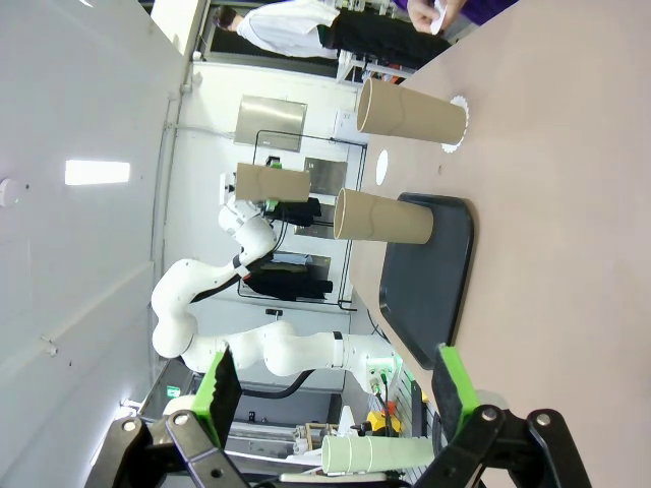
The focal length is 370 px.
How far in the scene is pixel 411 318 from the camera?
25.44 inches

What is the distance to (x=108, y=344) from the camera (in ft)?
9.82

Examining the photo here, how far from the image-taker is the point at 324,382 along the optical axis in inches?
185.54

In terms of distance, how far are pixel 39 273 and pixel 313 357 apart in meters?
2.06

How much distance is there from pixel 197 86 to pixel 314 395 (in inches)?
171.95

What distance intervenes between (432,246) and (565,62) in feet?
1.20

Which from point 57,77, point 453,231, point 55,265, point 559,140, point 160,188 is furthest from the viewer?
point 160,188

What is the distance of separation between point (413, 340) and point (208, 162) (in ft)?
13.41

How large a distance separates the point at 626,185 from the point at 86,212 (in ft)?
10.22

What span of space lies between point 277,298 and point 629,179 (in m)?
4.34

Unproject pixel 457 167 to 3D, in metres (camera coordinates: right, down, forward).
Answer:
(0.196, -0.135, 0.539)

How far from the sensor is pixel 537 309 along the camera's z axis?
32.7 cm

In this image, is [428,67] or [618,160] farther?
[428,67]

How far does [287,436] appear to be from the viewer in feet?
12.18

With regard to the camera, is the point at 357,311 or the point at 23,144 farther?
the point at 357,311

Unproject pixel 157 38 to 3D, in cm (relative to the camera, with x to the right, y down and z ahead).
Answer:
(-174.3, -217.1, 297.0)

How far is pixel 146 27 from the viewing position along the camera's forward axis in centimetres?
267.8

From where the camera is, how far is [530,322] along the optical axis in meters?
0.33

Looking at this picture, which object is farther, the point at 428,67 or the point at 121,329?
the point at 121,329

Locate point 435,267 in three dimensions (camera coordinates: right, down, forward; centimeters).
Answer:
(16.8, 2.2, 57.5)

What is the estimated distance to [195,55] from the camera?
4018 mm

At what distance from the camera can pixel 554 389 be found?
0.913 feet

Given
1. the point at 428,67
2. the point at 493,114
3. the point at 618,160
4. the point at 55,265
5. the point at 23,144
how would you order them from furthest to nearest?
the point at 55,265
the point at 23,144
the point at 428,67
the point at 493,114
the point at 618,160
